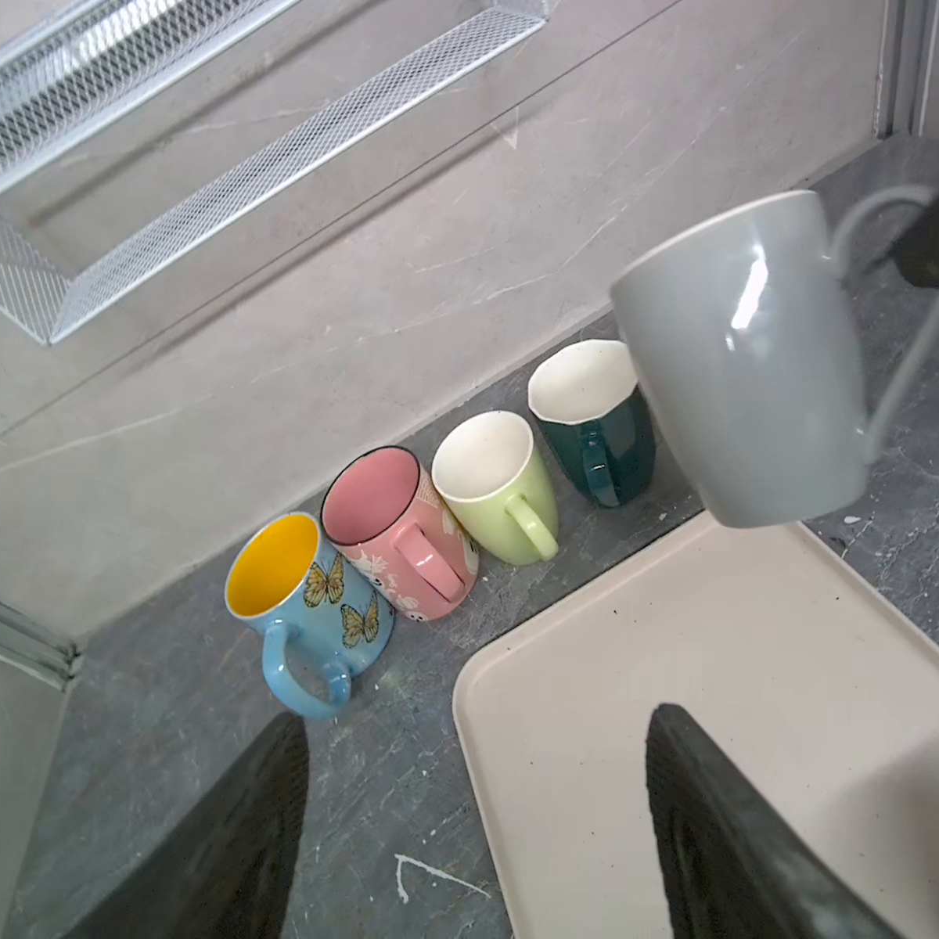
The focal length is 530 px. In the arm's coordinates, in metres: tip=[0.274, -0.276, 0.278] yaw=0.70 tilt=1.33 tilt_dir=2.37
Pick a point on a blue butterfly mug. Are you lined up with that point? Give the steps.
Blue butterfly mug: pixel (317, 614)
Where the gripper would land if lowered straight down: below the image
Error right in the image: about -0.194 m
Error up in the image: about 0.172 m
Image right, in the arm's axes = (cos(yaw), sin(yaw)) = (cos(0.70), sin(0.70)) = (0.765, 0.644)
Image up, in the arm's axes = (-sin(yaw), cos(yaw)) = (-0.644, 0.765)
Move = error right * image right + error up * image up = -0.194 * (0.765, 0.644) + 0.172 * (-0.644, 0.765) = (-0.259, 0.007) m
Goal = tip + move = (0.274, -0.276) + (-0.259, 0.007) = (0.015, -0.269) m
Length of the move = sqrt((-0.259)^2 + 0.007^2) = 0.259 m
Lined up (within 0.02 m)? 0.259 >= 0.02, so no
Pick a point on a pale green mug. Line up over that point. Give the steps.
Pale green mug: pixel (510, 497)
Where the gripper would land if lowered straight down: below the image
Error right in the image: about -0.038 m
Error up in the image: about 0.215 m
Image right, in the arm's axes = (cos(yaw), sin(yaw)) = (cos(0.70), sin(0.70)) = (0.765, 0.644)
Image up, in the arm's axes = (-sin(yaw), cos(yaw)) = (-0.644, 0.765)
Move = error right * image right + error up * image up = -0.038 * (0.765, 0.644) + 0.215 * (-0.644, 0.765) = (-0.168, 0.140) m
Goal = tip + move = (0.274, -0.276) + (-0.168, 0.140) = (0.106, -0.136) m
Length of the move = sqrt((-0.168)^2 + 0.140^2) = 0.219 m
Lined up before the move (within 0.02 m)? 0.219 >= 0.02, so no
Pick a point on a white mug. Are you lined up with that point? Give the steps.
White mug: pixel (729, 307)
Where the gripper would land if lowered straight down: below the image
Error right in the image: about 0.085 m
Error up in the image: about 0.122 m
Image right, in the arm's axes = (cos(yaw), sin(yaw)) = (cos(0.70), sin(0.70)) = (0.765, 0.644)
Image up, in the arm's axes = (-sin(yaw), cos(yaw)) = (-0.644, 0.765)
Move = error right * image right + error up * image up = 0.085 * (0.765, 0.644) + 0.122 * (-0.644, 0.765) = (-0.014, 0.148) m
Goal = tip + move = (0.274, -0.276) + (-0.014, 0.148) = (0.260, -0.128) m
Length of the move = sqrt((-0.014)^2 + 0.148^2) = 0.149 m
Lined up (within 0.02 m)? 0.149 >= 0.02, so no
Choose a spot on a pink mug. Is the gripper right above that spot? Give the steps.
Pink mug: pixel (416, 526)
Where the gripper would land if lowered straight down: below the image
Error right in the image: about -0.104 m
Error up in the image: about 0.203 m
Image right, in the arm's axes = (cos(yaw), sin(yaw)) = (cos(0.70), sin(0.70)) = (0.765, 0.644)
Image up, in the arm's axes = (-sin(yaw), cos(yaw)) = (-0.644, 0.765)
Move = error right * image right + error up * image up = -0.104 * (0.765, 0.644) + 0.203 * (-0.644, 0.765) = (-0.210, 0.088) m
Goal = tip + move = (0.274, -0.276) + (-0.210, 0.088) = (0.064, -0.188) m
Length of the move = sqrt((-0.210)^2 + 0.088^2) = 0.228 m
Lined up (within 0.02 m)? 0.228 >= 0.02, so no
